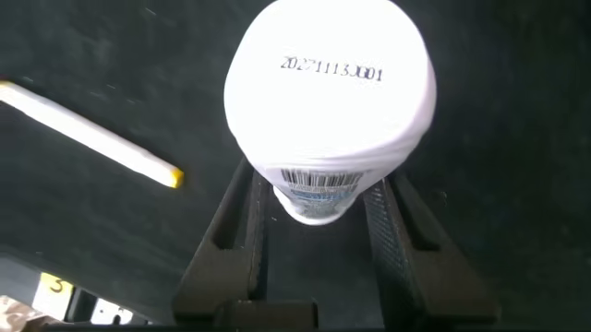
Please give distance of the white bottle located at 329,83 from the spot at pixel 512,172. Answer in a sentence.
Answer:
The spot at pixel 512,172 lies at a distance from the white bottle located at 329,83 of about 14.1 centimeters.
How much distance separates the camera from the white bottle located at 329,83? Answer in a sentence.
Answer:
From the viewpoint of this photo, the white bottle located at 329,83 is 6.7 centimeters away.
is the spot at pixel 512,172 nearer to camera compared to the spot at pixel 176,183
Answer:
yep
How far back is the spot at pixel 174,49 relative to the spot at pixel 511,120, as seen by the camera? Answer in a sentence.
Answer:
Depth-wise, the spot at pixel 174,49 exceeds the spot at pixel 511,120 by 3.3 centimeters.
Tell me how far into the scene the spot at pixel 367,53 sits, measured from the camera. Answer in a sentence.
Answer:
From where the picture was taken, the spot at pixel 367,53 is about 6.8 centimeters away.
